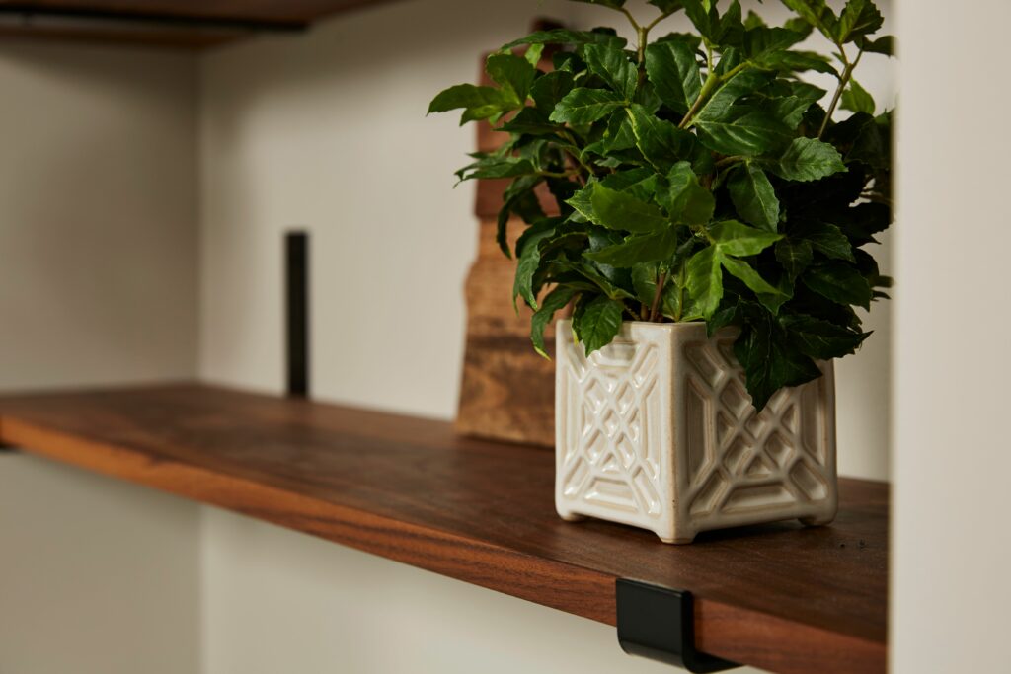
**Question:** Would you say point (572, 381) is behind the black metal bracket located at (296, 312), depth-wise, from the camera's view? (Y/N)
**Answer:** N.

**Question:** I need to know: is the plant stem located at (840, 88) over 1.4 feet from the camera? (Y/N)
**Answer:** Y.

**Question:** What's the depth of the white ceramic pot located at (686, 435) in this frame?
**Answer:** About 3.1 feet.

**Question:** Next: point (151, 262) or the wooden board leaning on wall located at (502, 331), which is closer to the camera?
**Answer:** The wooden board leaning on wall located at (502, 331).

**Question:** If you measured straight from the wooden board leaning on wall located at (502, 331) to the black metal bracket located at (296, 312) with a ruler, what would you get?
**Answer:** About 1.3 feet.

